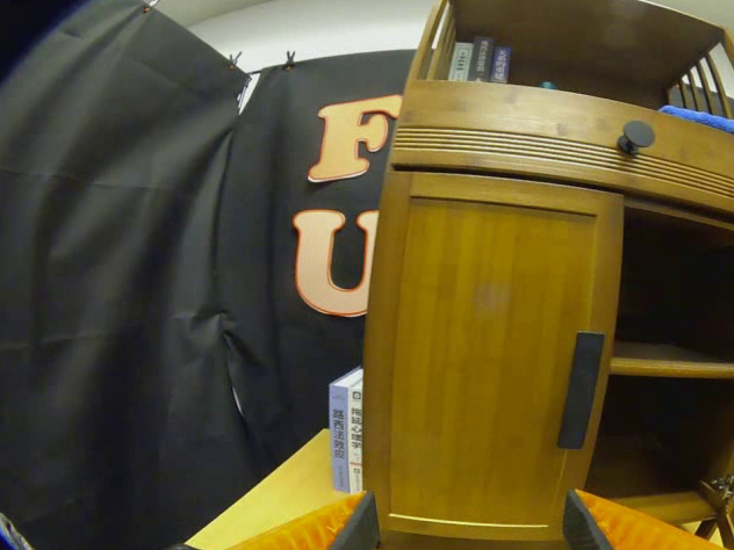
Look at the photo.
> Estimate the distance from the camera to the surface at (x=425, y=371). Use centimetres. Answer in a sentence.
It's roughly 40 cm from the lens.
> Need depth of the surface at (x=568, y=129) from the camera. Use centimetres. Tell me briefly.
Maybe 37 cm.
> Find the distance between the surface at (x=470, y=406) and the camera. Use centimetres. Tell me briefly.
38 cm, roughly.
